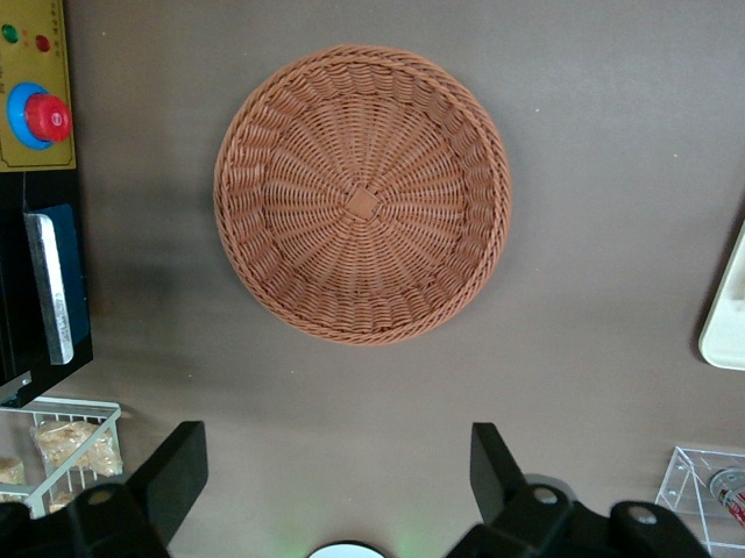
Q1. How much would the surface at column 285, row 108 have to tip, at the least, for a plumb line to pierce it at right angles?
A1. 55 degrees

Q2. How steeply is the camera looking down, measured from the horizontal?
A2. 71 degrees

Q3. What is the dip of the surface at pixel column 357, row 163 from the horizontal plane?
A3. 1 degree

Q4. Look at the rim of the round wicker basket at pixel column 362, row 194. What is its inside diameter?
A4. 27.4 centimeters

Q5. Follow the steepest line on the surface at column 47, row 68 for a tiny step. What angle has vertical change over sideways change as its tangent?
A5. 88 degrees

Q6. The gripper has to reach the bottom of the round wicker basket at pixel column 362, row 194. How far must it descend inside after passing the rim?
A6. 4.4 centimeters

